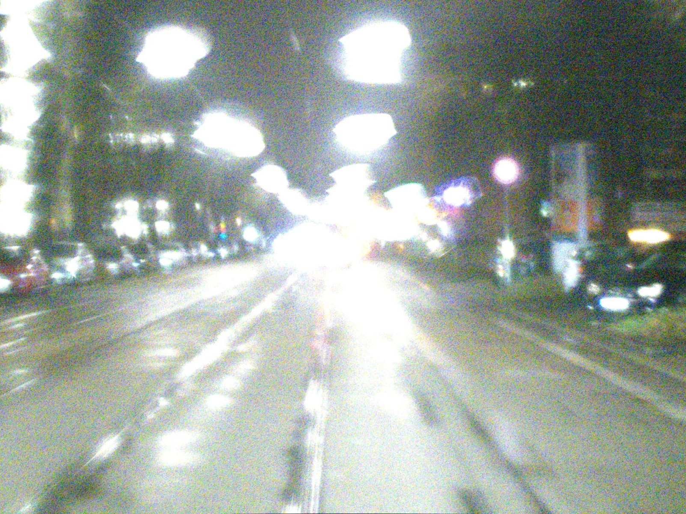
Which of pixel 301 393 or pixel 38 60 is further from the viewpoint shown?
pixel 38 60

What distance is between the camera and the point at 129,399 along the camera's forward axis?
1358 centimetres

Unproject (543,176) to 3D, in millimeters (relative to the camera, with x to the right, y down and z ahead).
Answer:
(4981, -1996, 36596)

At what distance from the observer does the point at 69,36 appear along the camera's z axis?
47453 mm

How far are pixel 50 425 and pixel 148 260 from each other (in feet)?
193

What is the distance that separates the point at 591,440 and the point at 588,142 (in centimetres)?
2575

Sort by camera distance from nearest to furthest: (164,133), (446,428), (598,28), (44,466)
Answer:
(44,466), (446,428), (598,28), (164,133)

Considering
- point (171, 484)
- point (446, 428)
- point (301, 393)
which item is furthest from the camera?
point (301, 393)

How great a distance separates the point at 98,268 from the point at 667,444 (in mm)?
41007

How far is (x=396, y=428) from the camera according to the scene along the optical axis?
11.8 metres

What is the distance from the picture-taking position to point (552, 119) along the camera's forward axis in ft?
120

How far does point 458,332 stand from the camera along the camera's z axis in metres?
36.8

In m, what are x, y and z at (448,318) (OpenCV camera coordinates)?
(2.66, 1.53, 36.97)

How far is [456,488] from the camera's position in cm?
899

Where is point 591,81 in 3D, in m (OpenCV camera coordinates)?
(6.09, -4.28, 35.99)

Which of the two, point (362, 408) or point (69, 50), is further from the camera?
point (69, 50)

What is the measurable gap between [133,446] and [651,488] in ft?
12.3

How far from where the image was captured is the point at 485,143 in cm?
3666

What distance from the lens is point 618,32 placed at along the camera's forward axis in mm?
35954

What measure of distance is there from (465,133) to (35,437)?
2655 centimetres

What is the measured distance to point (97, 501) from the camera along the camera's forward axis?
27.1ft

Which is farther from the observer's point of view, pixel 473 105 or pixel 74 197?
pixel 74 197

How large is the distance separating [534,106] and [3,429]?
86.7ft
